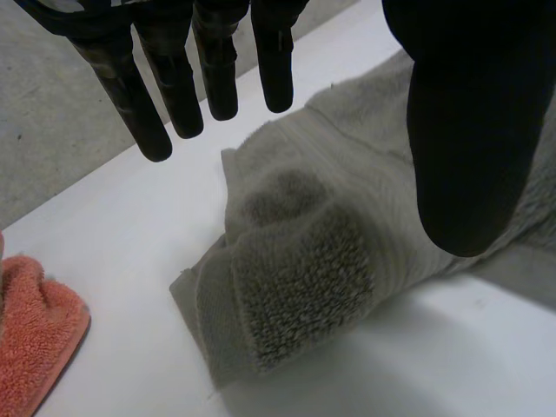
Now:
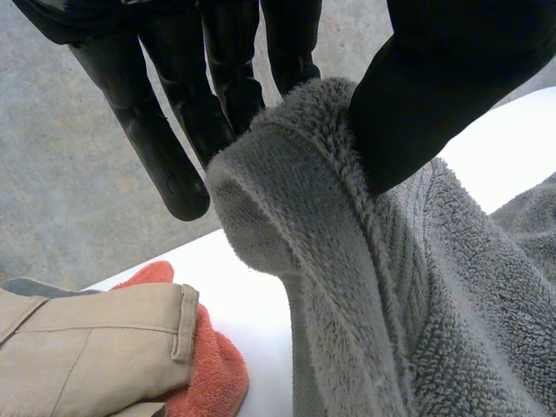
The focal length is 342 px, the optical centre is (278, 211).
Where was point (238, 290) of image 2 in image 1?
[90, 235]
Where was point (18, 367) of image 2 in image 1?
out of view
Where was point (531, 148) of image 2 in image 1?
[373, 33]
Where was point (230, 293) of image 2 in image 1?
[81, 241]
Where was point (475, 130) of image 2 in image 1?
[329, 30]
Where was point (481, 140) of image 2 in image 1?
[333, 37]
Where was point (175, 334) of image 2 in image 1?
out of view
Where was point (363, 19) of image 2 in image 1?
out of view
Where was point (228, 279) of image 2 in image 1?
[81, 228]
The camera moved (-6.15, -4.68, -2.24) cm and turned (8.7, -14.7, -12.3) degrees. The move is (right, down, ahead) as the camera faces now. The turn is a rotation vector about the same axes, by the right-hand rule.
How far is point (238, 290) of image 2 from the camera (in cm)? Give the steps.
Same point in image 1: (90, 235)
Lens distortion: small
Without the rotation = (90, 235) rotated by (-8.7, 14.7, 12.3) degrees = (184, 254)
Shift in x = 184 - 238 = -54 px
Pixels from centre = 184 - 278 = -94 px
Depth = (focal length * move right - pixels from centre * move ahead) / shift = (342 * (-6.15) - (-94) * (-2.24)) / (-54) = (-2103.3 - 210.56) / (-54) = -2313.86 / (-54) = 42.8 cm
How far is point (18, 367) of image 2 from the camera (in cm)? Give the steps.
Same point in image 1: out of view, so can't triangulate
Depth ≈ 21.6 cm
